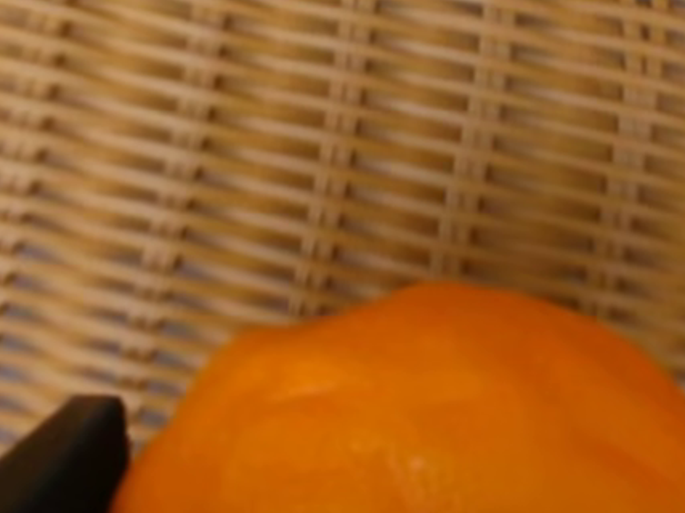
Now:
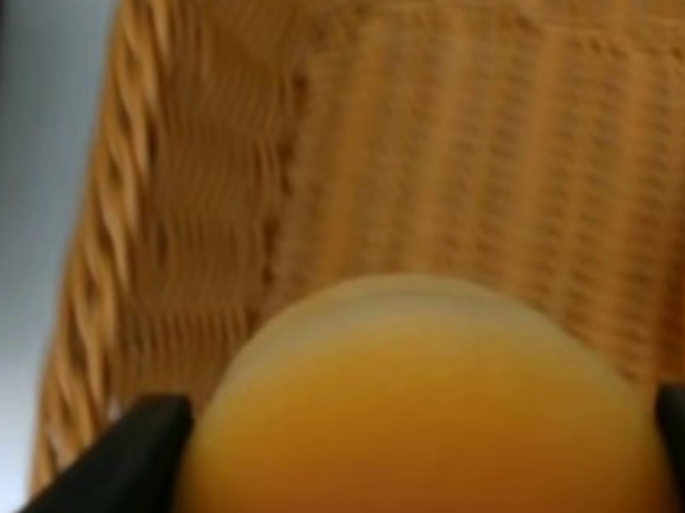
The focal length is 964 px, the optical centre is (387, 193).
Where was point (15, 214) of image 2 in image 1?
out of view
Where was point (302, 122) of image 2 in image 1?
out of view
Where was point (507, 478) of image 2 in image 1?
out of view
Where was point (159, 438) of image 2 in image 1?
on the gripper
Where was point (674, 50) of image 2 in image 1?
out of view
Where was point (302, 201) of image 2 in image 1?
out of view
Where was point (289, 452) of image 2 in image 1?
out of view
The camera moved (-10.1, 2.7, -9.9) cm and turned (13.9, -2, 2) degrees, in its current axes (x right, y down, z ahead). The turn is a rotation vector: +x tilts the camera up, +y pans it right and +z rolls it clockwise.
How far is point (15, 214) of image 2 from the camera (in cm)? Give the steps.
In image 1: out of view, so can't triangulate
Estimated depth: about 27.0 cm
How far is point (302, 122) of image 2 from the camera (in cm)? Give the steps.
In image 1: out of view, so can't triangulate
Estimated depth: about 26.5 cm
